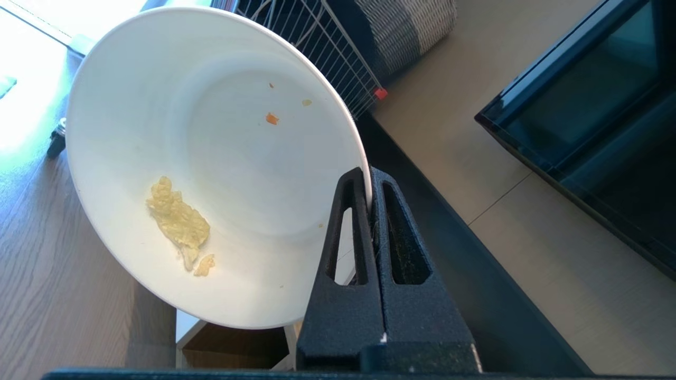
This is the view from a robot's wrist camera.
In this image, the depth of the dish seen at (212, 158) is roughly 17 cm.
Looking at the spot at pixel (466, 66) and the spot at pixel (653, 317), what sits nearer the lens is the spot at pixel (653, 317).
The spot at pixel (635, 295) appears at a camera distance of 59 cm.
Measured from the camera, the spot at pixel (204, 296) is 16 cm away.
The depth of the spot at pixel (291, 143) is 16 cm.
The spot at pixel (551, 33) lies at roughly 83 cm from the camera.
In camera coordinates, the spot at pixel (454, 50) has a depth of 101 cm.
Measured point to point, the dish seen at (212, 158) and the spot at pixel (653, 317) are 74 cm apart.
